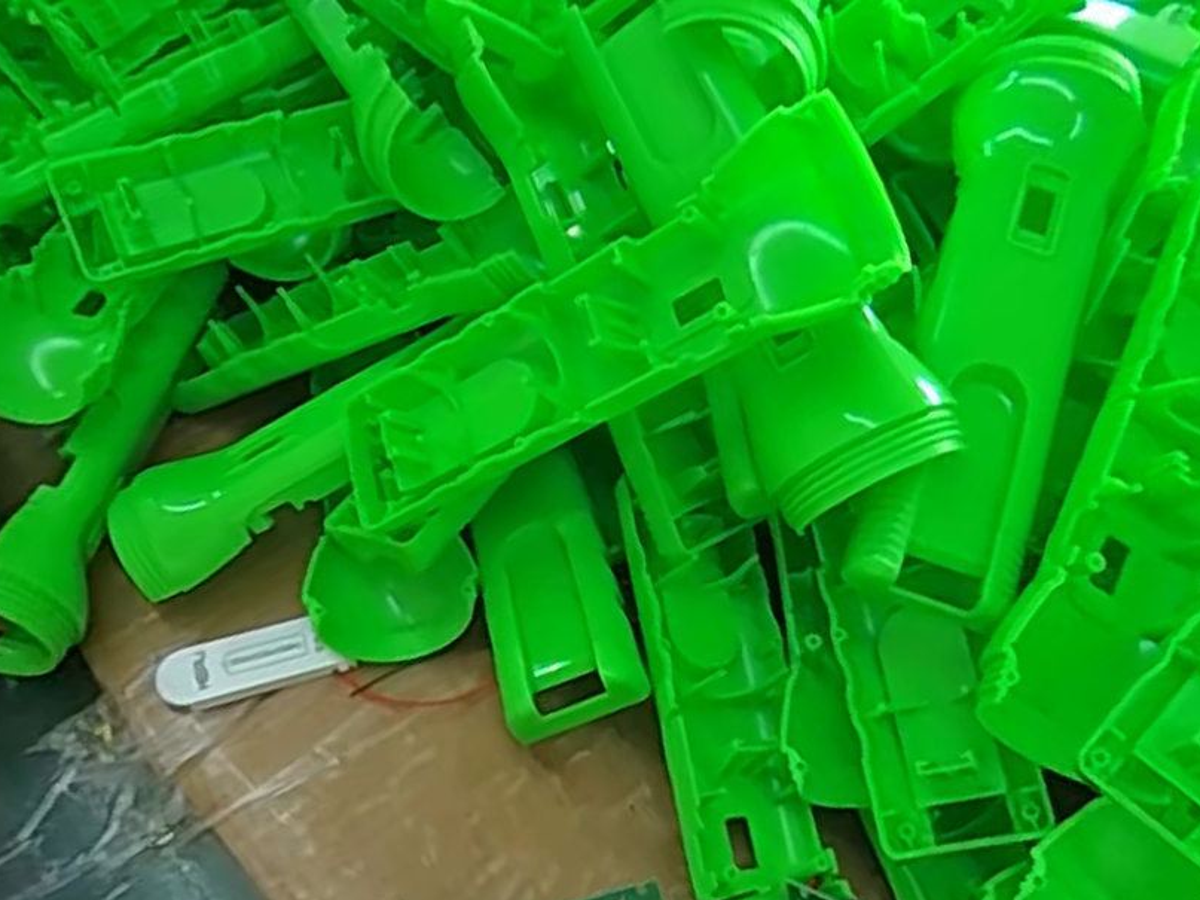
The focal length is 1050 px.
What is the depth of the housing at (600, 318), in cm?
27.3
